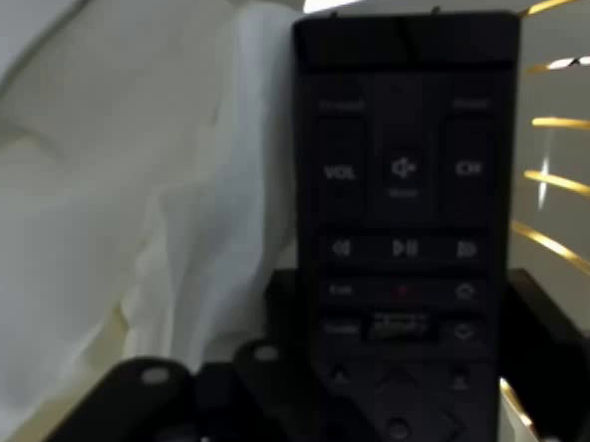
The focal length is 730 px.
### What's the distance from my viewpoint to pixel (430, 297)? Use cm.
14.6 cm.

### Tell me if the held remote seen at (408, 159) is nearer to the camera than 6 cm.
No.

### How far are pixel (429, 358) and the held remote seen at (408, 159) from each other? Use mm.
41 mm.

